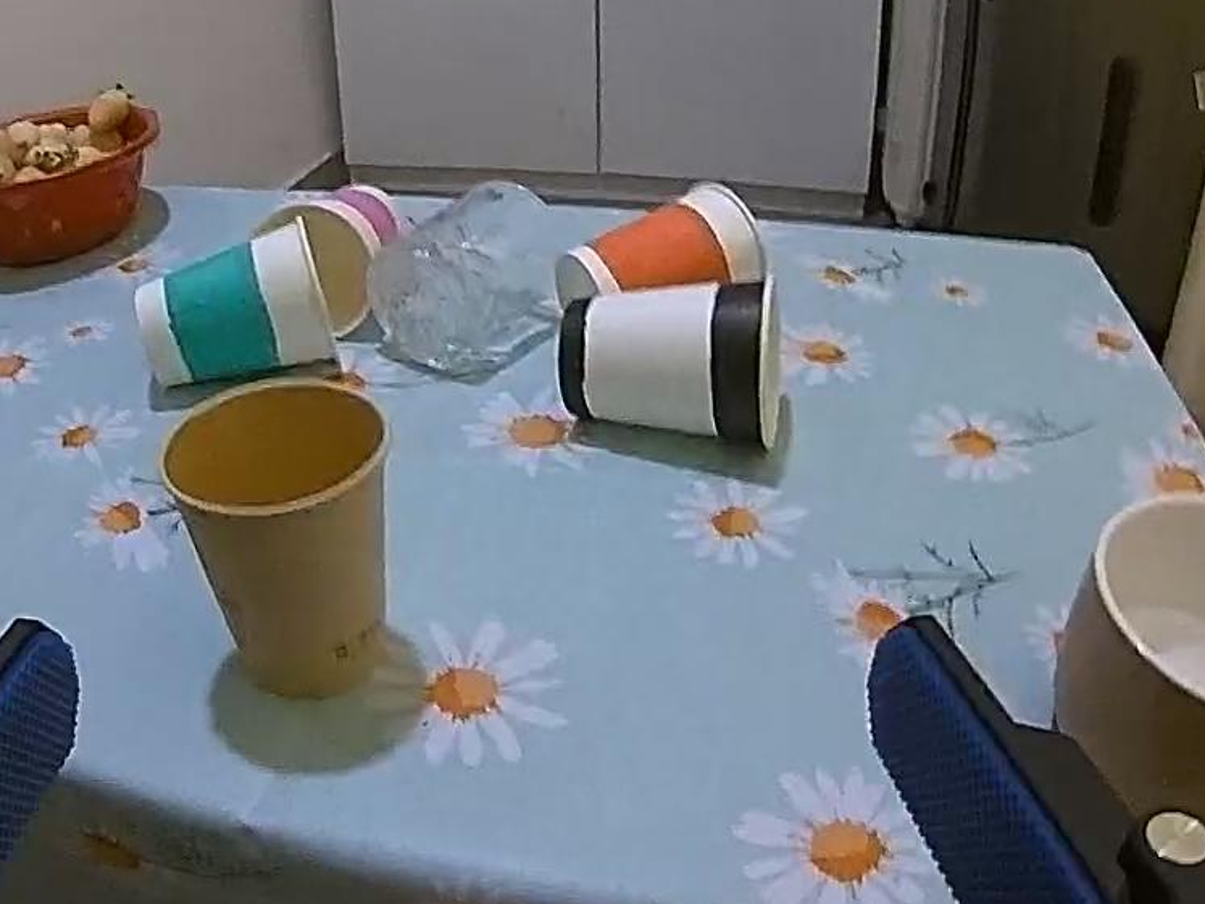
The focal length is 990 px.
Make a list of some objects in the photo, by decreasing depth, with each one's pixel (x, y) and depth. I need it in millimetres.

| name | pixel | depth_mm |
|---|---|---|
| orange and white cup | [344, 228] | 507 |
| clear plastic cup | [466, 289] | 490 |
| orange and white cup | [708, 233] | 484 |
| teal and white cup | [257, 305] | 465 |
| black and white cup | [697, 359] | 399 |
| brown paper cup | [278, 488] | 325 |

